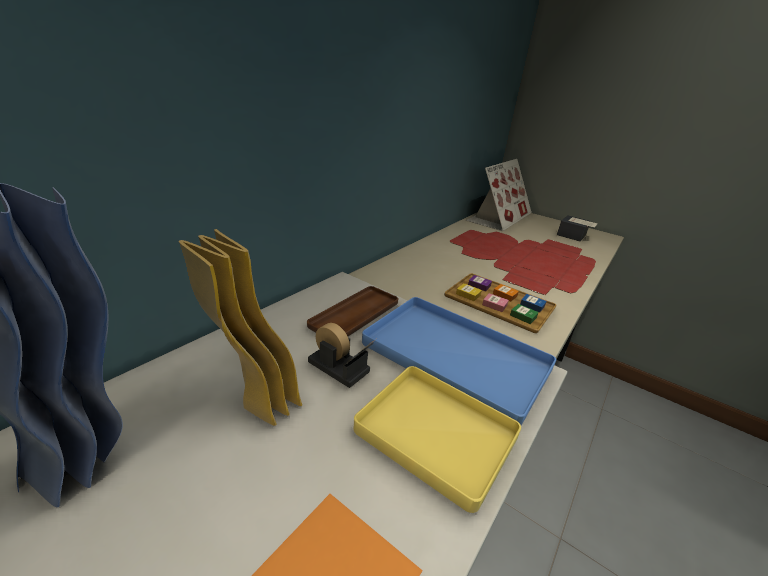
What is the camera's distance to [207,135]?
775 mm

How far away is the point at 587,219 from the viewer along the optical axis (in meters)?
2.00

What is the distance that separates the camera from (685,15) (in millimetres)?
1538

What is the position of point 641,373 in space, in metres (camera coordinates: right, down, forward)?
(1.393, 0.463, 2.091)

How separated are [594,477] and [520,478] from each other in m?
0.32

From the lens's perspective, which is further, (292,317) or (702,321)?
(702,321)

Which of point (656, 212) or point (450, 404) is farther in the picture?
point (656, 212)

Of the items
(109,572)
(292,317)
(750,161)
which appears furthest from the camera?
(750,161)

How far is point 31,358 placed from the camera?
1.481 feet

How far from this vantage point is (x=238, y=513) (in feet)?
1.85

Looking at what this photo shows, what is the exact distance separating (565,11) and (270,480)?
7.168ft

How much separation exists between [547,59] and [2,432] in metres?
2.31

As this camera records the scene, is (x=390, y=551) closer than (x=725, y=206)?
Yes

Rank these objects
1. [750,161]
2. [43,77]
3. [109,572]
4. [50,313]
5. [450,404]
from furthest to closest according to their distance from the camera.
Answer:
[750,161] → [450,404] → [43,77] → [109,572] → [50,313]

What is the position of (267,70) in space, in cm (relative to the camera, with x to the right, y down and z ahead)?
(-25.0, -46.7, 83.0)

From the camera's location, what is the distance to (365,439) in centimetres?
68.7

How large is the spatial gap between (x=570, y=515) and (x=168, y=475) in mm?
1445

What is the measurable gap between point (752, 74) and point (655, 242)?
71.7 centimetres

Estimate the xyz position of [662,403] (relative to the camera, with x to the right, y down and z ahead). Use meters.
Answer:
(1.461, 0.606, 2.027)

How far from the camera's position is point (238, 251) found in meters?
0.57

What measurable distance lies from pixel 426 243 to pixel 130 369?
1.12 meters

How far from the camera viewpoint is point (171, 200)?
0.76 metres

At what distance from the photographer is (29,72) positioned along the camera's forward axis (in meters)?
0.54
